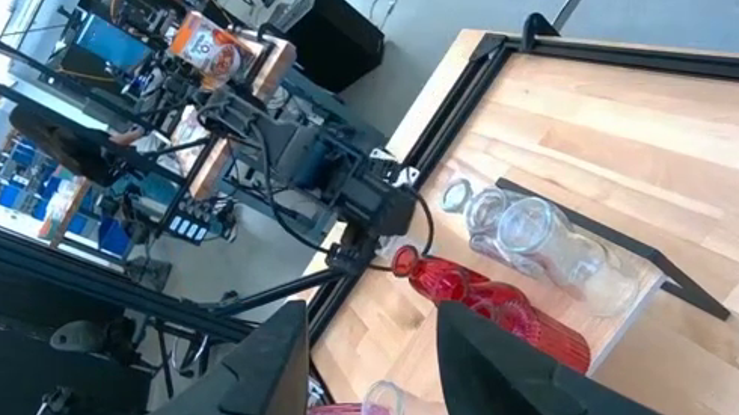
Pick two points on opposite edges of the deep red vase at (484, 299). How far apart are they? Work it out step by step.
True span ≈ 19.8 cm
Endpoints: (394, 257), (589, 349)
Apparent span = √((589 - 394)² + (349 - 257)²) = 216 px
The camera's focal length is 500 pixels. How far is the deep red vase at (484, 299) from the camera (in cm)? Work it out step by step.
Depth = focal length × true span / apparent span = 500 × 19.8 / 216 = 45.8 cm
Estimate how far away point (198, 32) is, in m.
2.10
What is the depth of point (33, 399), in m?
2.42
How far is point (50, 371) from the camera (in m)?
2.56
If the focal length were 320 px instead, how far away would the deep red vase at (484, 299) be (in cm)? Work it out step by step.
Depth = focal length × true span / apparent span = 320 × 19.8 / 216 = 29.3 cm
